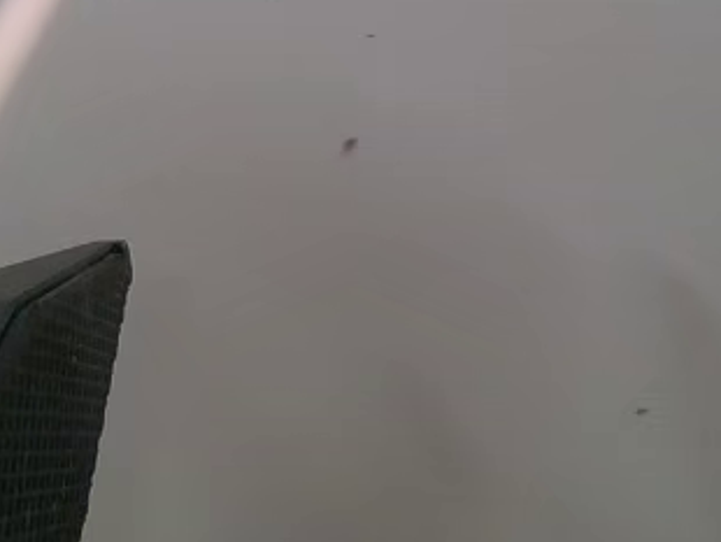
Q: I'd like to know how much farther the spot at (354,108) is than the spot at (70,466) from where the camera is.
A: Depth difference is 7.0 cm.
Q: Could you estimate how far the spot at (22,280) is from the camera?
A: Maybe 8.4 cm.
Q: Which is further into the scene, the spot at (612,426) or the spot at (319,168)?
A: Probably the spot at (319,168).
Q: What's the as-the-crow-flies distance from the spot at (612,426) to the spot at (22,280)?
A: 7.4 cm
Q: I'd like the distance from the camera to the spot at (636,382).
A: Roughly 12.1 cm from the viewpoint.
Q: The spot at (403,373) is how far from the camera?
A: 12.5 cm or so.
Q: So how far is the spot at (636,382) from the spot at (70,466)?
A: That's roughly 7.2 cm.
